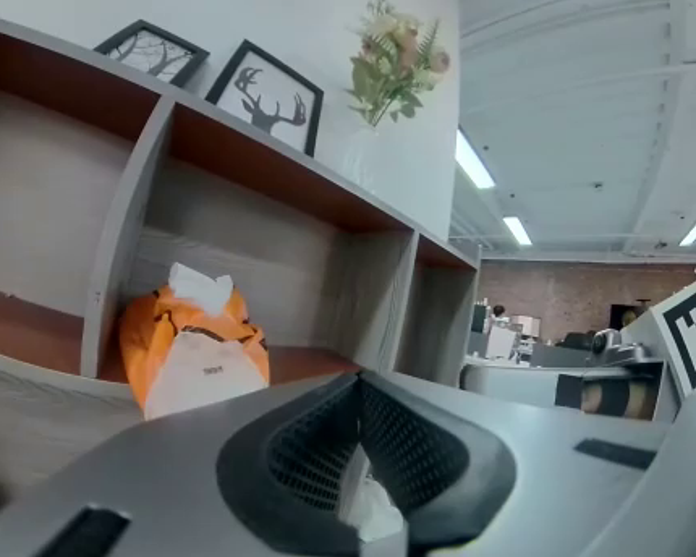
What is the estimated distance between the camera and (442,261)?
483 millimetres

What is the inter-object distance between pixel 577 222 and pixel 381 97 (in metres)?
4.14

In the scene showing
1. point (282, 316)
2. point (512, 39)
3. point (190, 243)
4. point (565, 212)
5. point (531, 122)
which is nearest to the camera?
point (190, 243)

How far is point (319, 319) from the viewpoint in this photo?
40.5 cm

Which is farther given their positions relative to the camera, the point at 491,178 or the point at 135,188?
the point at 491,178

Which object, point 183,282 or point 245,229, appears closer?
point 183,282

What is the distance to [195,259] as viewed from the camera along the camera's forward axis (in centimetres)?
27.6

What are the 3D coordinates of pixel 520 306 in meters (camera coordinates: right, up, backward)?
(3.174, -0.601, -3.959)

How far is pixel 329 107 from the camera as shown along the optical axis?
0.37 metres

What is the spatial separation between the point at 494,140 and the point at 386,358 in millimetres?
2599

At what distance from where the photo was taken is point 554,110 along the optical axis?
134.5 cm

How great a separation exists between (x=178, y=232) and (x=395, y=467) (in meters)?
0.31

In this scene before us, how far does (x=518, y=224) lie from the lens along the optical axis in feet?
8.96

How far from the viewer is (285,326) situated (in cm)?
36.5

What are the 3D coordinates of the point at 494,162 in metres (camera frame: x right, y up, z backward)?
(1.639, 1.264, -2.262)

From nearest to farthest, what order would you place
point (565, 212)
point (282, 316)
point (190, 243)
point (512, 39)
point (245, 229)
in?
1. point (190, 243)
2. point (245, 229)
3. point (282, 316)
4. point (512, 39)
5. point (565, 212)

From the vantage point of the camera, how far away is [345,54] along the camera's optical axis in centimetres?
37.6

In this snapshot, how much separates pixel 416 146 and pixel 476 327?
2.16 m

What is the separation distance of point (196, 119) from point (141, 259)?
17.7 cm

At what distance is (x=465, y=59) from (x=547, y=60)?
2.025 feet

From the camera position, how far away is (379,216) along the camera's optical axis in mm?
305

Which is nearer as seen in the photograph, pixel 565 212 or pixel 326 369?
pixel 326 369

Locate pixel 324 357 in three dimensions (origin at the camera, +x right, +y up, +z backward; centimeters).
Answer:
(-3.6, -11.9, -36.6)
